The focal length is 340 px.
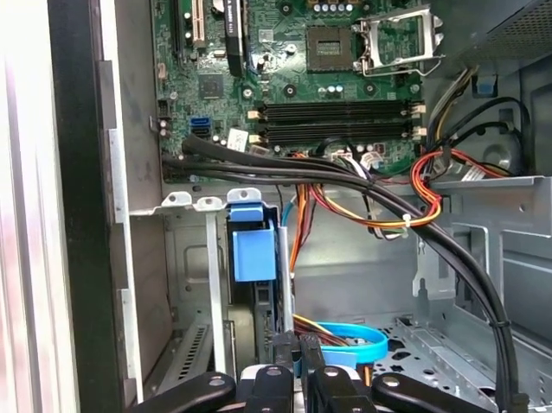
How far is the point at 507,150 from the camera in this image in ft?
1.105

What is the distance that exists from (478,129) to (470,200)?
0.112m

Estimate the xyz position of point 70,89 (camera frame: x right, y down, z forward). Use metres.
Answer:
(-0.092, -0.053, 0.152)

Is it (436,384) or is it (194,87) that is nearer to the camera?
(436,384)

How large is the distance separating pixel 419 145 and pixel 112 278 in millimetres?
277

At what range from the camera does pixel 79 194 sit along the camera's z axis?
154mm

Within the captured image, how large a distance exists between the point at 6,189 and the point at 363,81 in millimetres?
349

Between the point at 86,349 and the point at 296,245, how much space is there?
6.10 inches

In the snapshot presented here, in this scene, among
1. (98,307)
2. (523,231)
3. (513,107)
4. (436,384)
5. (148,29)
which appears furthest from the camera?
(513,107)

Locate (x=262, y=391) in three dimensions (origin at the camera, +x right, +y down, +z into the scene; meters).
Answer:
(-0.004, 0.053, 0.096)

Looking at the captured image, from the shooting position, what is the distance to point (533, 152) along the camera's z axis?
1.059ft

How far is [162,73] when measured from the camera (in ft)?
0.981

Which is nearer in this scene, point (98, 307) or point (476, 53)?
point (98, 307)

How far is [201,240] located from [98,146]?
0.602ft

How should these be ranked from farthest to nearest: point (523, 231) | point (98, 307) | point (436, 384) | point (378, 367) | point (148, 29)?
point (148, 29) > point (378, 367) > point (436, 384) > point (523, 231) > point (98, 307)

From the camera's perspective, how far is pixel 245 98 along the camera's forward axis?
12.27 inches

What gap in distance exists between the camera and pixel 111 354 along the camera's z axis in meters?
0.157

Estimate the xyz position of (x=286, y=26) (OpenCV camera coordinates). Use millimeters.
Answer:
(10, -165, 313)

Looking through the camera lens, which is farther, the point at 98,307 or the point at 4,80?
the point at 4,80

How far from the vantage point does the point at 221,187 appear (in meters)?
0.320

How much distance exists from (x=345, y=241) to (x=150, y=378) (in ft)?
0.681

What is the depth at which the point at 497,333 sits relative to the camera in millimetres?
207

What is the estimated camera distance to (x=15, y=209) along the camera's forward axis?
319 mm
